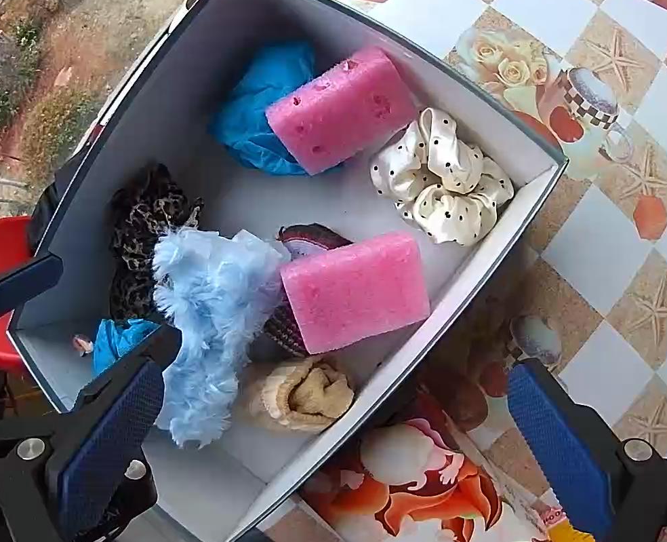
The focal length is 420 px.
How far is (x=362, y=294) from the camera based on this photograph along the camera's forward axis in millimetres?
208

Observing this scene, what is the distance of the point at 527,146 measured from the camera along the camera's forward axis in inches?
6.73

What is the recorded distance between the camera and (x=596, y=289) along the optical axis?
0.788ft

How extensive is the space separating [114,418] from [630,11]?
1.277 ft

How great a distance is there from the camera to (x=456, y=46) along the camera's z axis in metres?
0.25

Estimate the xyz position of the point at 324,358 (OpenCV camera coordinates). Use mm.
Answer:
(-6, 55, 257)

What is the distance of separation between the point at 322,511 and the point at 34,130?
2.49 m

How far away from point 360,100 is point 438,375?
0.18 m

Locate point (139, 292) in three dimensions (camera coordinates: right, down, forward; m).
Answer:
(-0.137, 0.017, 0.274)

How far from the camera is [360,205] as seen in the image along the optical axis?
0.27 metres

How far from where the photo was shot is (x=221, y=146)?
289mm

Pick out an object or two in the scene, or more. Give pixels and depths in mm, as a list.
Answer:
- checkered desk (634,102): 225 mm
- printed carton (432,515): 204 mm

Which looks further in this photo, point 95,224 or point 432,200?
point 95,224

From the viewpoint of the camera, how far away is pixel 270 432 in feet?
0.95

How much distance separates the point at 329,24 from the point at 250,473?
314mm

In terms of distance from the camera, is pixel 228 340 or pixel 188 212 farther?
pixel 188 212

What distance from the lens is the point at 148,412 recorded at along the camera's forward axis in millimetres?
103

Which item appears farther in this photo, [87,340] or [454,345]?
[87,340]
